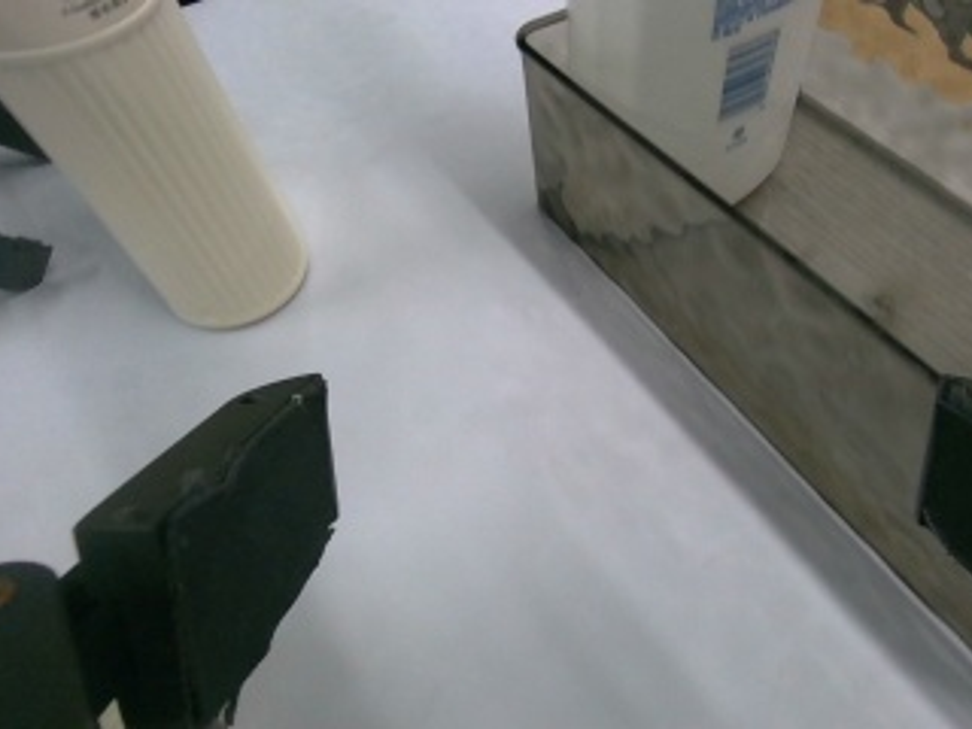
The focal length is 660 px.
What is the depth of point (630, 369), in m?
0.24
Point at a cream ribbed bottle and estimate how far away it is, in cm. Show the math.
Position in the image: (153, 168)
Edge pixels: (71, 180), (209, 65)
Apparent size = √((209 - 71)² + (180 - 65)²) = 180 px
Actual size ≈ 5.3 cm
Distance from the camera = focal length · actual size / apparent size = 660 · 5.3 / 180 = 19.4 cm
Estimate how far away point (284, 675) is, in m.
0.19
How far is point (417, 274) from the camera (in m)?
0.27
